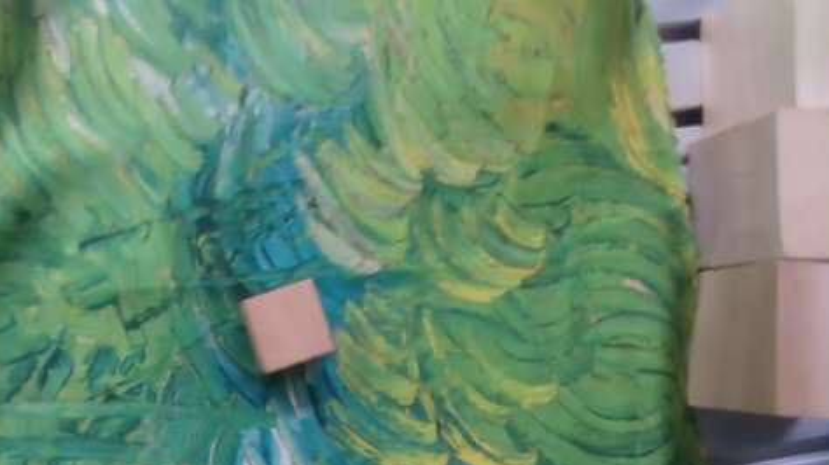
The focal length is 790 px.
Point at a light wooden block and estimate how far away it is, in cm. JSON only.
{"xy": [773, 331], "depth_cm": 30.8}
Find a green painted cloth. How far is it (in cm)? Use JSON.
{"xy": [42, 172], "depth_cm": 33.1}
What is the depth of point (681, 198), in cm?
35.8
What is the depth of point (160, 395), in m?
0.334
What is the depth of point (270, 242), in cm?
34.1
